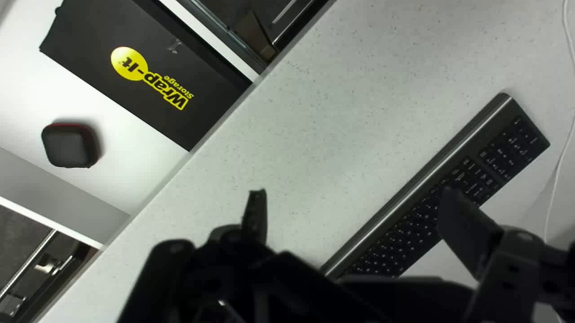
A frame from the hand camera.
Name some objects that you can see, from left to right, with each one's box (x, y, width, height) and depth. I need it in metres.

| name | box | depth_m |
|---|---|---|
| black Wrap-It storage box | [40, 0, 211, 150] | 0.448 |
| small black case | [41, 123, 57, 45] | 0.514 |
| black keyboard | [322, 93, 228, 185] | 0.492 |

